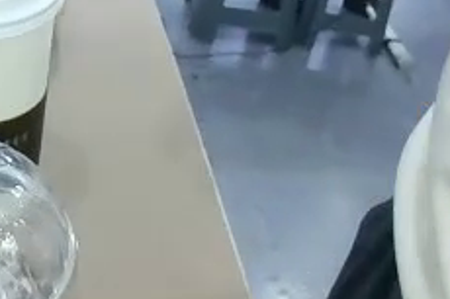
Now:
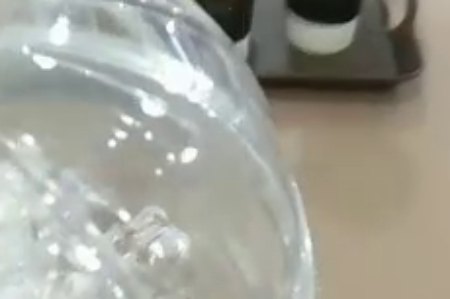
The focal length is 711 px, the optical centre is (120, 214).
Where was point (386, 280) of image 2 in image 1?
out of view
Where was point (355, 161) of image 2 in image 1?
out of view
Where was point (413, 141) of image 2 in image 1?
hidden
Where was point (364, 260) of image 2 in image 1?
out of view
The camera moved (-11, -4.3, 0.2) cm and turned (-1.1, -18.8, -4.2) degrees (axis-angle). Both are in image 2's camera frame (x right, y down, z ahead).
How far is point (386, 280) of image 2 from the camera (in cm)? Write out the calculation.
Same point in image 1: out of view, so can't triangulate
Depth ≈ 44.6 cm
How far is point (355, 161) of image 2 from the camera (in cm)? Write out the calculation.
Same point in image 1: out of view, so can't triangulate
Depth ≈ 52.0 cm
